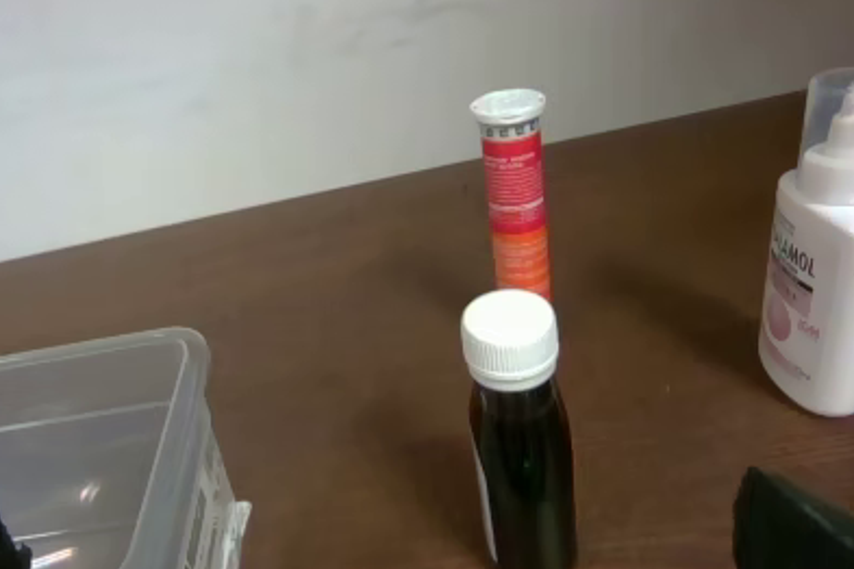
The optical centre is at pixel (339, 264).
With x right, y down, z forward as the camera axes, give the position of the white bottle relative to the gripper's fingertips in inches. [7.4, -2.0, 6.6]
